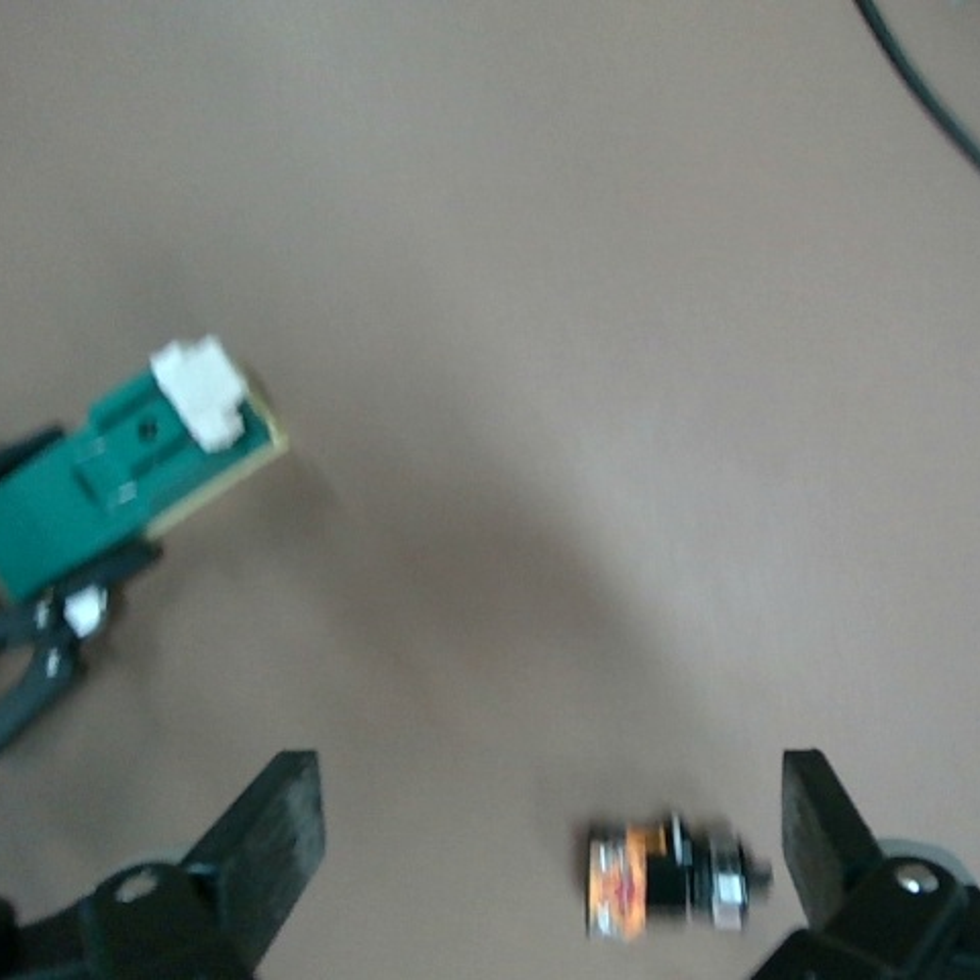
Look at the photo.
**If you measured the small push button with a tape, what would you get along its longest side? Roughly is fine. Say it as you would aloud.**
Seventy-six millimetres.

